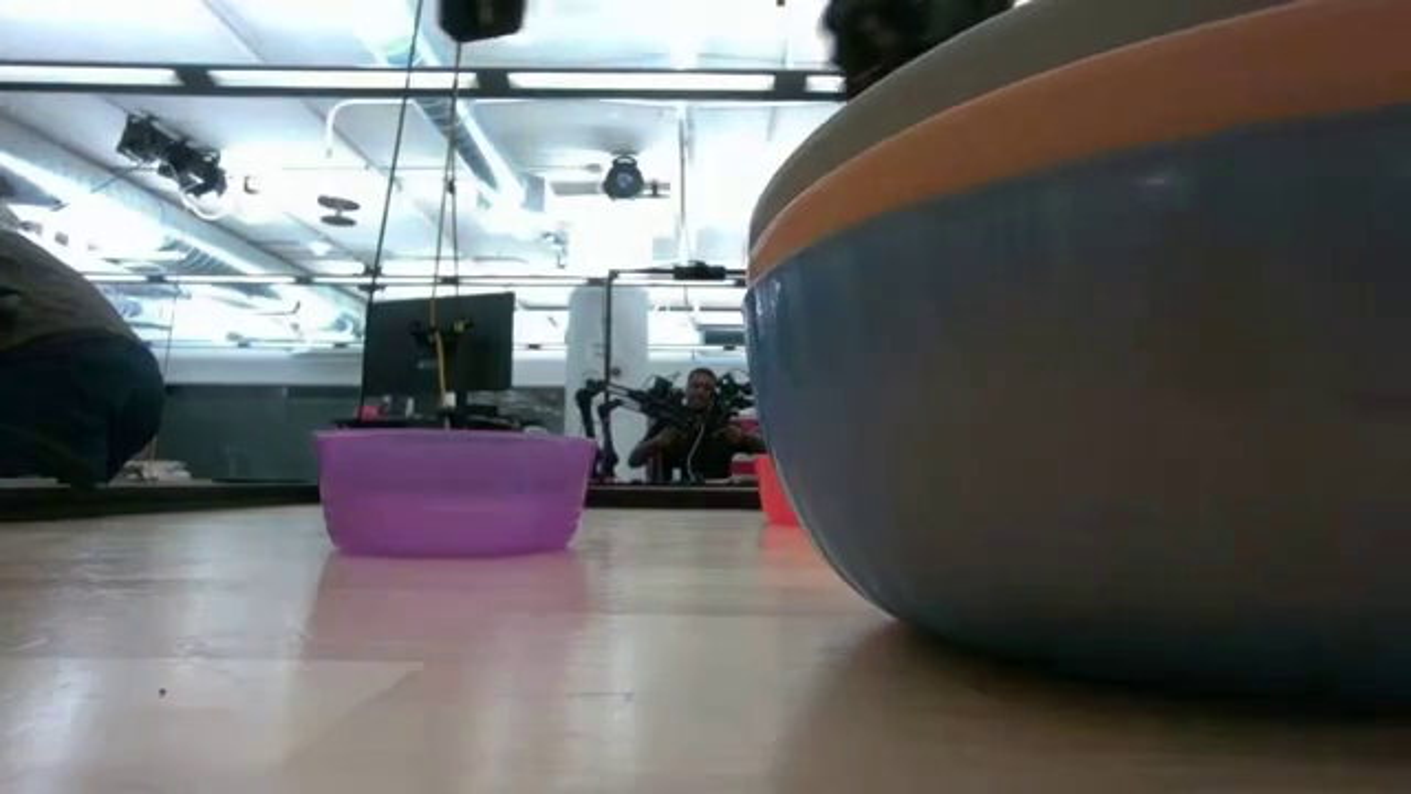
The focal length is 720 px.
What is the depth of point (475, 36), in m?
0.506
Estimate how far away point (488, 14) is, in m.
0.507
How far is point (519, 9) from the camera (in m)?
0.518
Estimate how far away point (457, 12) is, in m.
0.481
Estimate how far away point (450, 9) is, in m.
0.481
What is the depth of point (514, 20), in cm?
52.6
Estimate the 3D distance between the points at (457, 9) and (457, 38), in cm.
2.1
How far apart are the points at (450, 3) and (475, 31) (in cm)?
2.9
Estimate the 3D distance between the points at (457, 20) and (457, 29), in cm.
0.6
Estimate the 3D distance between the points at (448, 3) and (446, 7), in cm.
0.5
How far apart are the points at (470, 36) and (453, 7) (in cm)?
2.6
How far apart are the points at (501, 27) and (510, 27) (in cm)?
0.7
